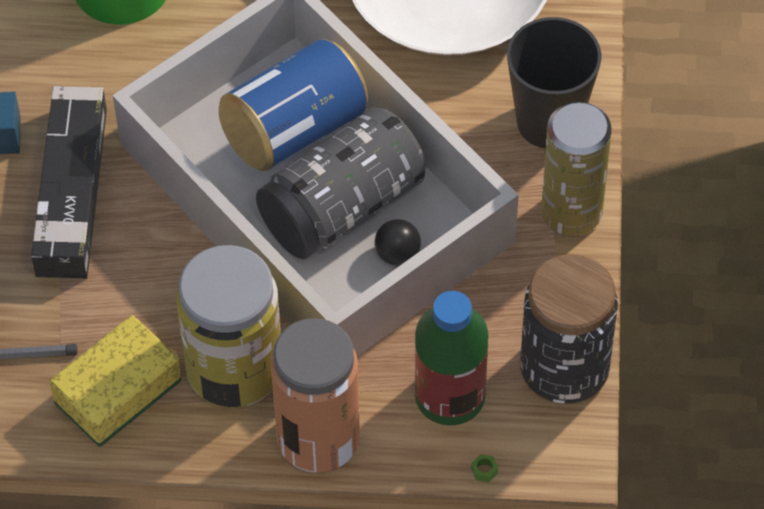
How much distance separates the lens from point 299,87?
92.06 inches

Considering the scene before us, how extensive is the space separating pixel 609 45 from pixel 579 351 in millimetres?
382

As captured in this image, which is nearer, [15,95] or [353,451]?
[353,451]

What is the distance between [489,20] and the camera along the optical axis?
2513 mm

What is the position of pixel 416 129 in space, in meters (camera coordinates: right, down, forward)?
(0.030, -0.108, 2.400)

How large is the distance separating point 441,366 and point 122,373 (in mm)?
269

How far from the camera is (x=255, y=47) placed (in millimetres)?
2471

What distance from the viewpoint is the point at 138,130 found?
2382 mm

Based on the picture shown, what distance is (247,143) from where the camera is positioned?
235.0cm

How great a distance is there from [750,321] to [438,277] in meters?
1.078

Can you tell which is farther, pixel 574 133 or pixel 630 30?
pixel 630 30

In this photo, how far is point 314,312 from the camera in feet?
7.481

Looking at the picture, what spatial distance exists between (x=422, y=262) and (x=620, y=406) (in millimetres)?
1028

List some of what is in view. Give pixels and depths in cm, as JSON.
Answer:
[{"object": "cup", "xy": [550, 71], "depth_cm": 244.4}, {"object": "jar", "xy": [568, 328], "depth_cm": 220.6}]

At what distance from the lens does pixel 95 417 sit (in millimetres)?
2263

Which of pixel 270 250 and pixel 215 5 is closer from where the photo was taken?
pixel 270 250

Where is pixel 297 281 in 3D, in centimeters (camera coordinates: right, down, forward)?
(-7.0, 2.2, 228.7)

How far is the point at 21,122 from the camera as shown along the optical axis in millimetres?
2463
